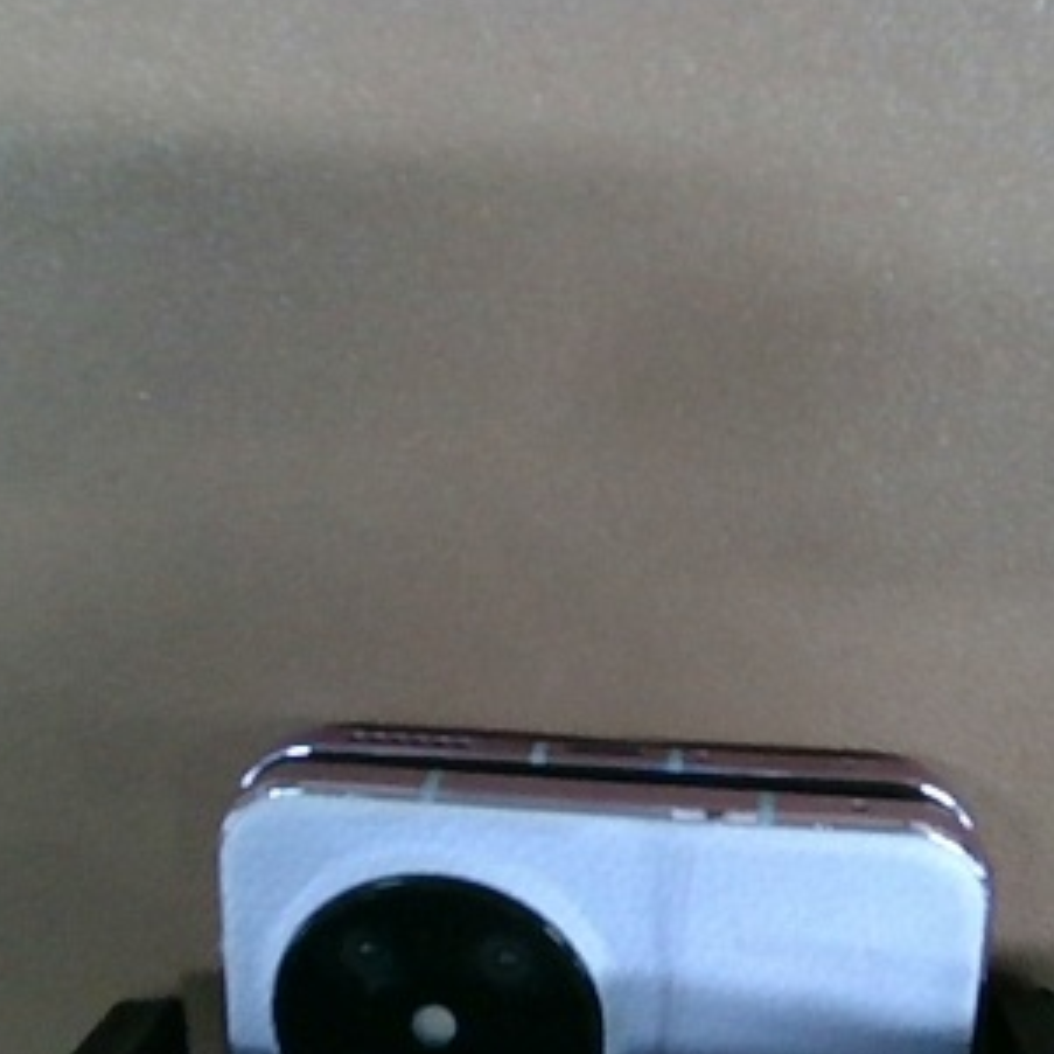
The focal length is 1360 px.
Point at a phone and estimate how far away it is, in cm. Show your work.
Pixel: (607, 1017)
Endpoints: (229, 1041), (971, 1041)
Apparent span = 971 - 229 = 742 px
Real span ≈ 7.1 cm
Distance = focal length · real span / apparent span = 1360 · 7.1 / 742 = 13.0 cm
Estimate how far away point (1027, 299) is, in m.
0.126
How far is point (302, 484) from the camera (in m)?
0.135
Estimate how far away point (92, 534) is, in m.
0.138
